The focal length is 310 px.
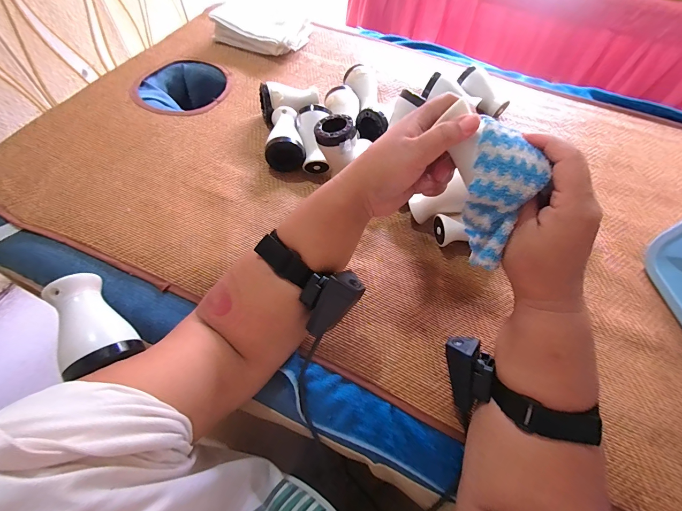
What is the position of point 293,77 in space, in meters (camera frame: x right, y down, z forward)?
(-0.093, -0.347, 0.610)

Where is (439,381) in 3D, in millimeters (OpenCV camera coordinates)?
(110, 141, 349)

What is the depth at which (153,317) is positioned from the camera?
1.204 ft

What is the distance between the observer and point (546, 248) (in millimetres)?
245

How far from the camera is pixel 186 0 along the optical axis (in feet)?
3.938

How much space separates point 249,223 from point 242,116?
0.229m

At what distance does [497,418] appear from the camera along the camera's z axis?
0.933 ft

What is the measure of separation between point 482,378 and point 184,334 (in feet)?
0.950

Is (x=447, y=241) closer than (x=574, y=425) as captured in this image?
No

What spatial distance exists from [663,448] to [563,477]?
16.6 cm

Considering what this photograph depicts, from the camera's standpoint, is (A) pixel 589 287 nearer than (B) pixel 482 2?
Yes

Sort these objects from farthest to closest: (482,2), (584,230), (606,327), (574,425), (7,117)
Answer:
(482,2) > (7,117) > (606,327) > (574,425) > (584,230)

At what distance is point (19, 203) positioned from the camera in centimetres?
42.5

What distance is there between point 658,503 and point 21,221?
780 mm

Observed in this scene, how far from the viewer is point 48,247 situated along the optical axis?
39.8 centimetres

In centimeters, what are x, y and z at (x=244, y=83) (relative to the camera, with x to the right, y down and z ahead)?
(-17.9, -32.2, 58.4)

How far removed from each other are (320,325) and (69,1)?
125.4cm

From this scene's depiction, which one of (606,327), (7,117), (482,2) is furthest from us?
(482,2)

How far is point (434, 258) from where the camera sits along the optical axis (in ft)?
1.378

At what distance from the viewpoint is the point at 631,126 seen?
22.47 inches

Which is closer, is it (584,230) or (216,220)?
(584,230)

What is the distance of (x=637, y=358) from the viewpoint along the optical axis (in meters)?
0.362

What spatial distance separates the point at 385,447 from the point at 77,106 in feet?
2.265
